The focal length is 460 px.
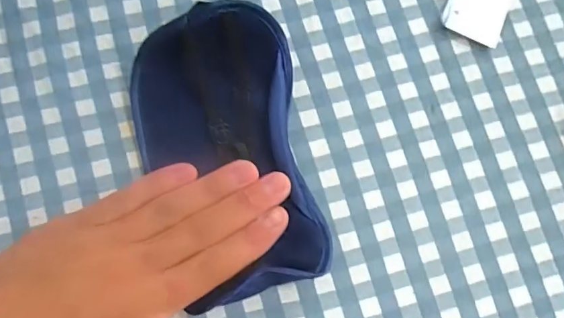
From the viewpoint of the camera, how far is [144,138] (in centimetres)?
26.3

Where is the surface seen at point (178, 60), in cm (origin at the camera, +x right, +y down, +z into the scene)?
(-5.8, -5.4, 25.6)

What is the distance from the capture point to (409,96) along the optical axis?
0.277 meters

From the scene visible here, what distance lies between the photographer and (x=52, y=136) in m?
0.264

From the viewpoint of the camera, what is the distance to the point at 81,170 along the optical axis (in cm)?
26.0

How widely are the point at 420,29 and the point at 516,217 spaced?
124 mm

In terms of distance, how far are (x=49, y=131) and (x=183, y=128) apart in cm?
8.0

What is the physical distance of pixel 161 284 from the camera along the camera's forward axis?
0.747 ft

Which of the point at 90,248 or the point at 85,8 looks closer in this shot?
the point at 90,248

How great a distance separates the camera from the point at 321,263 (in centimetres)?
24.2

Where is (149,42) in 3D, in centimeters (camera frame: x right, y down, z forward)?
(-7.4, -6.4, 25.8)

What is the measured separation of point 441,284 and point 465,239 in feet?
0.095

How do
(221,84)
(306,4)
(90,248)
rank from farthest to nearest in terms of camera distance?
(306,4) > (221,84) > (90,248)

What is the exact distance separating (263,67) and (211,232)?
96 mm

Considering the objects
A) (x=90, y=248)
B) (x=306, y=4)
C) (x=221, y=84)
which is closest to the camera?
(x=90, y=248)

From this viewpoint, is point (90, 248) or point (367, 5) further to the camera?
point (367, 5)

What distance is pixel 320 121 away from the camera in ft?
0.889

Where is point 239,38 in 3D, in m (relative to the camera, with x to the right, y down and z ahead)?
(-0.024, -0.065, 0.256)

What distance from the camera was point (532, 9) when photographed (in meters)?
0.293

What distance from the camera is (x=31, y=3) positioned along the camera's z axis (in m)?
0.280

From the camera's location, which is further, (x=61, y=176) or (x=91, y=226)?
(x=61, y=176)

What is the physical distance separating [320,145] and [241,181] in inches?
2.06

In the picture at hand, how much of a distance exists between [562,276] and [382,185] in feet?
0.366
